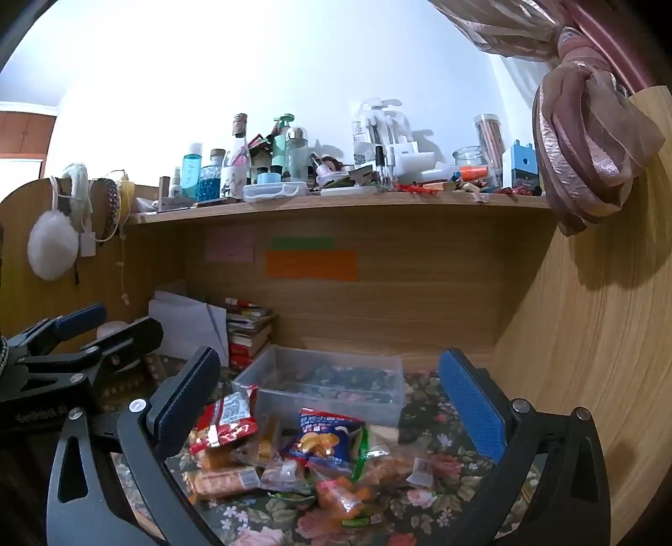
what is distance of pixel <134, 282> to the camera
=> approx. 45.5 cm
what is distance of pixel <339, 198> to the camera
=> approx. 30.4 cm
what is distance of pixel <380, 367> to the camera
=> approx. 48.3 cm
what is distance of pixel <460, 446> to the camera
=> approx. 28.2 cm
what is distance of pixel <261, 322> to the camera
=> approx. 52.9 cm
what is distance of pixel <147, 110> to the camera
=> approx. 62.1 cm
